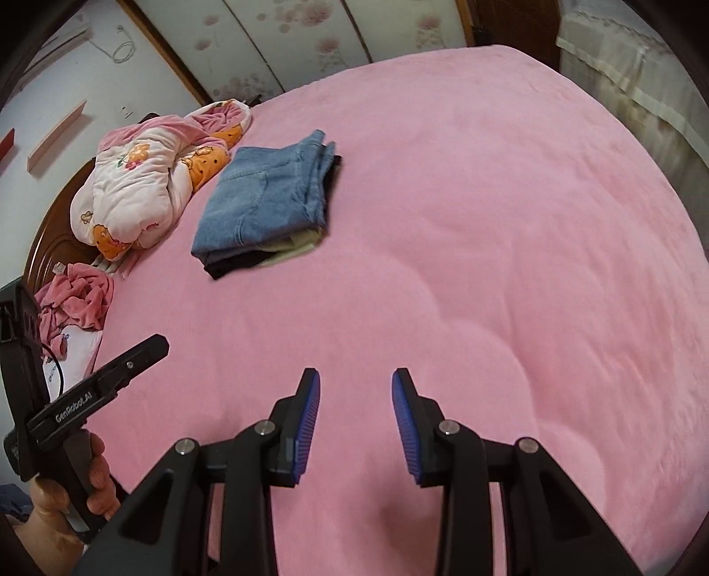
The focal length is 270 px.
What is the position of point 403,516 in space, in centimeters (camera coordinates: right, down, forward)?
(5.3, 22.0, 23.0)

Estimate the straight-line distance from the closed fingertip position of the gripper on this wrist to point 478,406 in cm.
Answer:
18.9

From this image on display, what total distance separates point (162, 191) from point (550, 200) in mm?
985

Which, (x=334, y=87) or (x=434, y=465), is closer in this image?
(x=434, y=465)

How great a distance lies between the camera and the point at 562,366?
228mm

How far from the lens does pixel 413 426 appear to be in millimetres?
79

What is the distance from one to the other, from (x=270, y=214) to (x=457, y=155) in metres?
0.34

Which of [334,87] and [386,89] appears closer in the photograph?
[386,89]

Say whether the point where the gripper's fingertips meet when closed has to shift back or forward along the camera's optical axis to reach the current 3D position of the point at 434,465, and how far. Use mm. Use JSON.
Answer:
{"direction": "back", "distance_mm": 65}

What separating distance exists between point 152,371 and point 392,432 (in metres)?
0.53

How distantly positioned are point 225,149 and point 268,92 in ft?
4.10

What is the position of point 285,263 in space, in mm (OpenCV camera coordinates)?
(-114, -78, 437)

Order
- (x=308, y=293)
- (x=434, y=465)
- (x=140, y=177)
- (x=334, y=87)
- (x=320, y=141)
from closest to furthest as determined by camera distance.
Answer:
(x=434, y=465)
(x=308, y=293)
(x=320, y=141)
(x=140, y=177)
(x=334, y=87)

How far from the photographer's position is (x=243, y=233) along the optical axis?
1.375 ft

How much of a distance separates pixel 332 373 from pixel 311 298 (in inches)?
4.53

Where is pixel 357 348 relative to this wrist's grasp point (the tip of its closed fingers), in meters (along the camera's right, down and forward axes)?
(0.002, 0.008, 0.203)

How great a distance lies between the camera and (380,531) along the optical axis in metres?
0.23

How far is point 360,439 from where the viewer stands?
0.935 feet

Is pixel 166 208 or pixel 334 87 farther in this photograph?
pixel 334 87

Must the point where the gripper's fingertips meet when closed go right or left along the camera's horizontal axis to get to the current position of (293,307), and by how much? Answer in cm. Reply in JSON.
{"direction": "left", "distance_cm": 9.0}

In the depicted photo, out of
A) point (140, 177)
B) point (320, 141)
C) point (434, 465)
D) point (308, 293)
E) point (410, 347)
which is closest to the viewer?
point (434, 465)

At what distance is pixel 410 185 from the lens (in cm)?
40.7

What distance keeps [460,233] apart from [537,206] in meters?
0.13

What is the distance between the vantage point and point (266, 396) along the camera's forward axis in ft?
1.15

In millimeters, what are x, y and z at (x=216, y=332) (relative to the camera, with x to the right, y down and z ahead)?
(-246, 37, 443)

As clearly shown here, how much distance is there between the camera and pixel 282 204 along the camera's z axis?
42.5cm

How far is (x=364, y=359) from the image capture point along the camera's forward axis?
32.3 centimetres
